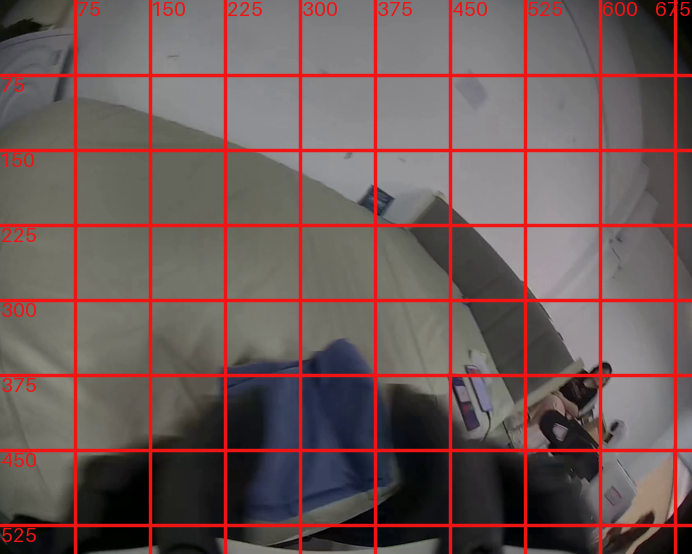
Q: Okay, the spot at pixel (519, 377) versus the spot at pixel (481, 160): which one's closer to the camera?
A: spot at pixel (519, 377)
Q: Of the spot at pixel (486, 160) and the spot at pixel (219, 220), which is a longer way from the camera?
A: spot at pixel (486, 160)
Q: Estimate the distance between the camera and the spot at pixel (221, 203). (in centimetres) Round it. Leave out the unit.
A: 46
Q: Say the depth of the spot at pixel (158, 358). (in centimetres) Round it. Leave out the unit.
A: 19
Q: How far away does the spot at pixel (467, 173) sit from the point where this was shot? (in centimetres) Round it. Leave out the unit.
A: 134
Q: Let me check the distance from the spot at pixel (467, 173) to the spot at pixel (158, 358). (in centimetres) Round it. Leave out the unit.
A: 174
